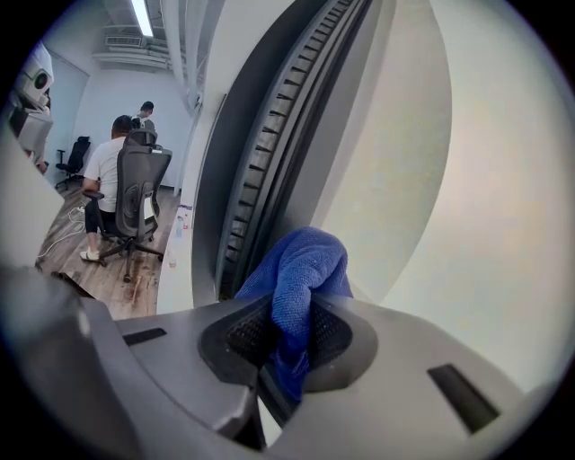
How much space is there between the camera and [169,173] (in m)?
2.404

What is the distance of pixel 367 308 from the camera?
6.6 centimetres

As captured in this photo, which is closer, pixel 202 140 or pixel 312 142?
pixel 312 142

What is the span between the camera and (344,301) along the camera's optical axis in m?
0.080

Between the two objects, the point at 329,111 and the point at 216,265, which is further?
the point at 216,265

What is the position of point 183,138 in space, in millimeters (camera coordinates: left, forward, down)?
(2267, 2164, -1876)

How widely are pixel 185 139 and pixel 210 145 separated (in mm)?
3495

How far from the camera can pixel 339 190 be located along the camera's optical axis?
12.4cm

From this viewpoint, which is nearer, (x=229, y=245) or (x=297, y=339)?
(x=297, y=339)

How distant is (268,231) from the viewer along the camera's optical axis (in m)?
0.115

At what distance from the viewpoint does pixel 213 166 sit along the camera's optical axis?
102 mm

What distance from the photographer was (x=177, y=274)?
0.869 meters

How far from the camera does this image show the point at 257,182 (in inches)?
3.90

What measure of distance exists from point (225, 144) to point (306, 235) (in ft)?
0.338

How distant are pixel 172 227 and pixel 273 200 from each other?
1.912 meters

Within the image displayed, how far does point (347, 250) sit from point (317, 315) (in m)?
0.062

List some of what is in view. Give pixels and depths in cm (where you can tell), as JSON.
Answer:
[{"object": "blue cloth", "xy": [301, 270], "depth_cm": 9.2}, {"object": "office chair", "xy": [130, 199]}]

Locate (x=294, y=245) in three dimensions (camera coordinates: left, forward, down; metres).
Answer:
(-0.004, 0.107, 0.015)
